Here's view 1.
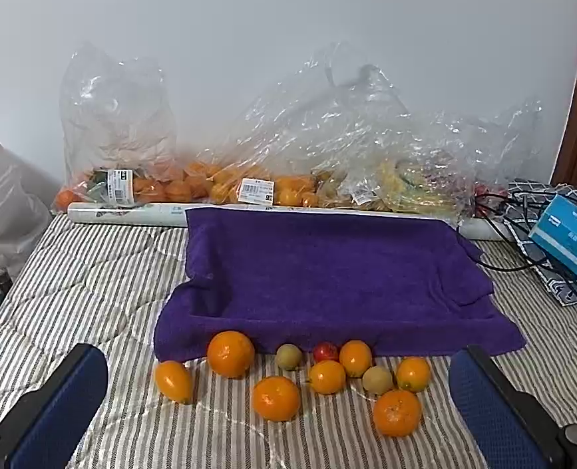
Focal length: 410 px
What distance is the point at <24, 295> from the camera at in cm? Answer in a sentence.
Seen from the camera, the point at <24, 295> lies at a depth of 42cm.

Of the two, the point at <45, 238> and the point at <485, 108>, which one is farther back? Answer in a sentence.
Comparing how far the point at <45, 238> and the point at <485, 108> are from the camera, the farther is the point at <485, 108>.

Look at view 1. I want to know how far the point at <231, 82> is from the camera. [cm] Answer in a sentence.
The scene depth at the point at <231, 82> is 61cm.

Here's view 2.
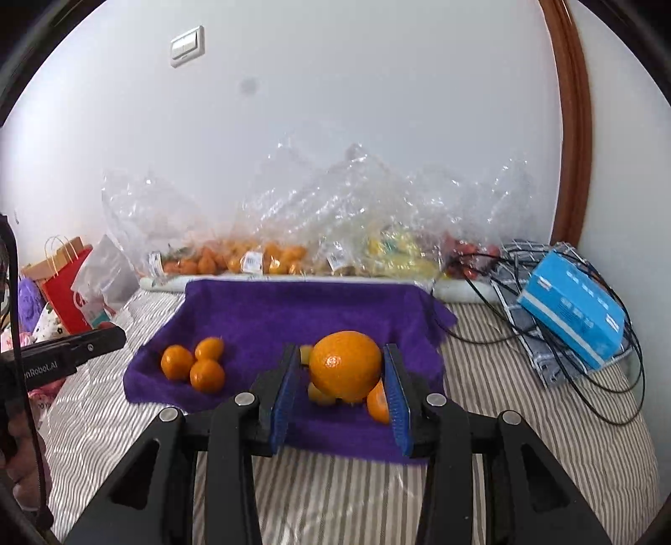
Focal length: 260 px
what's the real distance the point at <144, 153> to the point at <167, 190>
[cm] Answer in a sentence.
Taking depth into account, the point at <144, 153> and the point at <167, 190> are 23cm apart.

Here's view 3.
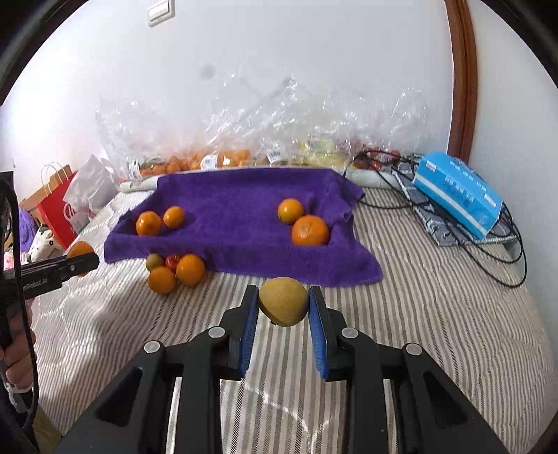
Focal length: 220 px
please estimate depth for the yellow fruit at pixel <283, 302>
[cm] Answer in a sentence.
The z-distance from the camera to the yellow fruit at pixel <283, 302> is 11cm.

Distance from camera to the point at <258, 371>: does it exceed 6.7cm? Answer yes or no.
Yes

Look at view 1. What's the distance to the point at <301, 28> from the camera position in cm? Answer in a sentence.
The point at <301, 28> sits 58cm from the camera.

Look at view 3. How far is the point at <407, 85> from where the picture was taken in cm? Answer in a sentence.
Judging by eye, the point at <407, 85> is 37cm from the camera.

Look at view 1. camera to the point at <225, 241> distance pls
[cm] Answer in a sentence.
Judging by eye, the point at <225, 241> is 52cm from the camera.

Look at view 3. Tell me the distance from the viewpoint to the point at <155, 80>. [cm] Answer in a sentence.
Judging by eye, the point at <155, 80> is 40cm from the camera.

